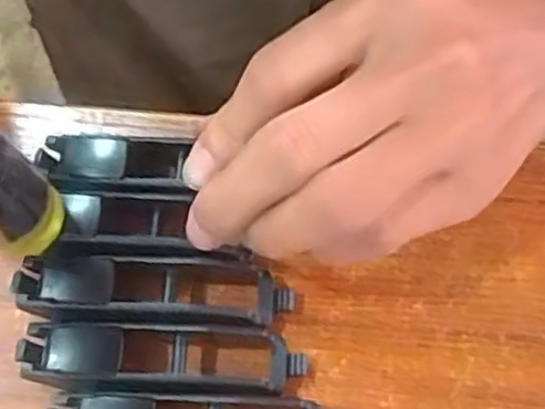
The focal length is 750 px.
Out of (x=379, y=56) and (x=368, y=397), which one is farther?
(x=368, y=397)

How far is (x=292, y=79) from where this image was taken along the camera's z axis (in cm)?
18.7

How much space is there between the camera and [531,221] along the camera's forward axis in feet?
0.75

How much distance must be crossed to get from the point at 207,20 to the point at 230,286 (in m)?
0.19

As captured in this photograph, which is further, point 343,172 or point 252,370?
point 252,370

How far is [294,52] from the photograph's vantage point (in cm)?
18.7

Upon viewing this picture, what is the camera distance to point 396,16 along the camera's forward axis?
18.0 cm

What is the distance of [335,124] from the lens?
0.577ft

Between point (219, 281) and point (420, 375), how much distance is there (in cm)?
6.4

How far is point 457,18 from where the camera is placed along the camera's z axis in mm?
181

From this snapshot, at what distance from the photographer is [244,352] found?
215 mm

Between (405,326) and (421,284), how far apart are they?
0.01 m

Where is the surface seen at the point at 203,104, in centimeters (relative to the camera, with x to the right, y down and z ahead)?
(-4.1, -6.0, 44.8)

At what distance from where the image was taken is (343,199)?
176 mm

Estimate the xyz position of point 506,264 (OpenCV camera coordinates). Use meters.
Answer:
(0.070, 0.018, 0.223)

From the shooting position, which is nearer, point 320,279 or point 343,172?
point 343,172

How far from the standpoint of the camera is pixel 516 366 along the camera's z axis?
21.1 centimetres

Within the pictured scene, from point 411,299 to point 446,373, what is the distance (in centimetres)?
2.3

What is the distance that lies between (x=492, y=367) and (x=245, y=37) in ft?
0.74

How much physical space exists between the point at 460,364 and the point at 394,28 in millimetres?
97

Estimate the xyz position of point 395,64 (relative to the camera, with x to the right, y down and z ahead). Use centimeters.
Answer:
(2.9, -3.3, 17.8)
